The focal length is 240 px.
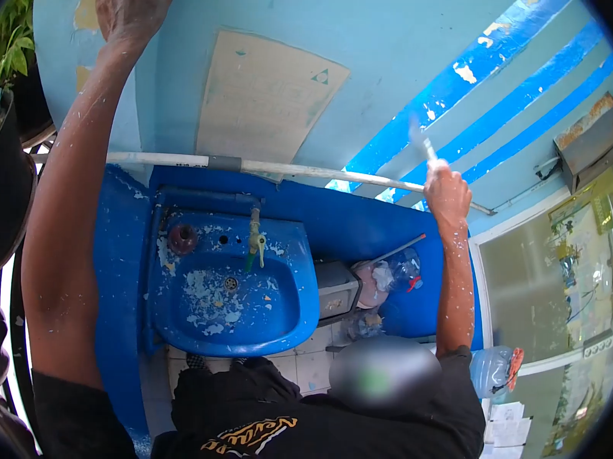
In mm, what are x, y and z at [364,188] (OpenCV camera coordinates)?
(181, -127, 716)

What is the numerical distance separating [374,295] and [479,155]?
3.509 feet

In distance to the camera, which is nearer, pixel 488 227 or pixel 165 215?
pixel 165 215

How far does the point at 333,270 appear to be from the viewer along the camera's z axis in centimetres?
115.0

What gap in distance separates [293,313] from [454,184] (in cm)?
65.6

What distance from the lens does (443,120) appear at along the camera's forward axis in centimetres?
42.7

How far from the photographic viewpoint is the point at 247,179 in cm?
62.5

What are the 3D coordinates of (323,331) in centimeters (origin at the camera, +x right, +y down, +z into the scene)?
(13.2, 76.6, 165.5)

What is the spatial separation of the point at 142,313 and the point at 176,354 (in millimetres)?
1022

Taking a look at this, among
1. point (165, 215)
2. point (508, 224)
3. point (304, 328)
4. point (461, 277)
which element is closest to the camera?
point (461, 277)

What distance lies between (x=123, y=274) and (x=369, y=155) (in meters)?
0.686

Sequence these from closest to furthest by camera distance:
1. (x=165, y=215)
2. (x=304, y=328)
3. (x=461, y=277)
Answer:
(x=461, y=277), (x=165, y=215), (x=304, y=328)

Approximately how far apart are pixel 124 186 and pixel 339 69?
1.593 ft

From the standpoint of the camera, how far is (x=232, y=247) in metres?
0.734

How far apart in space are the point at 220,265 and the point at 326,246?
70.3 centimetres

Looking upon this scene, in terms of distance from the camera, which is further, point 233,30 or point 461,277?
point 461,277

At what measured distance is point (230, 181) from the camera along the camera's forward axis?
59.5 centimetres

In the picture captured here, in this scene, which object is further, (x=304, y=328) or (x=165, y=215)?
(x=304, y=328)

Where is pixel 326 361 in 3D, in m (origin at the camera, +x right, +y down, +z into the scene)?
(0.159, 0.995, 1.574)

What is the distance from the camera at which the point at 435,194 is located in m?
0.350

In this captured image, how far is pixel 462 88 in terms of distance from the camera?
356mm

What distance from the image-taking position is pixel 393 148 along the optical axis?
1.802ft

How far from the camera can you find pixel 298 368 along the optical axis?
149.2 cm
